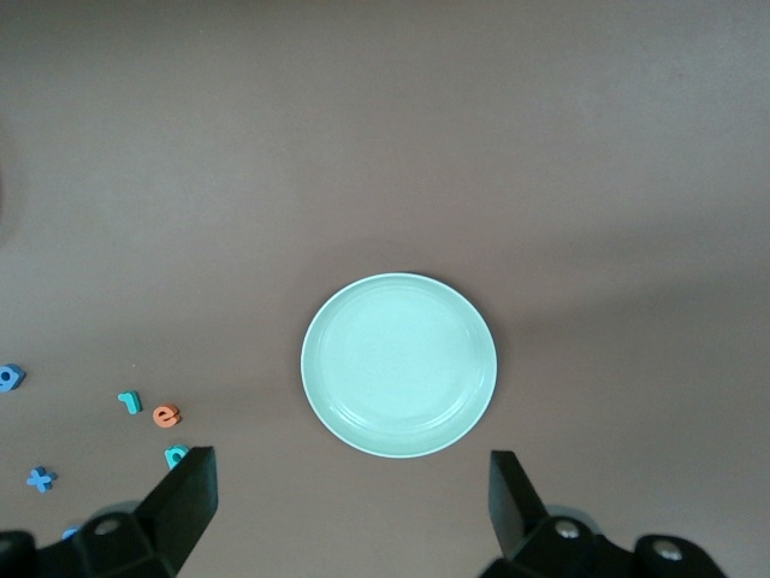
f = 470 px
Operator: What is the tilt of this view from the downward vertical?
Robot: About 12°
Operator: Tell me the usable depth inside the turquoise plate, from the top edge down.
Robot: About 1.9 centimetres
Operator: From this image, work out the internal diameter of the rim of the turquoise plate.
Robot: About 18.7 centimetres
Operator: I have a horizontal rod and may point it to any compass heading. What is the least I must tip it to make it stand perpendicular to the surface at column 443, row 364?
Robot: About 87°
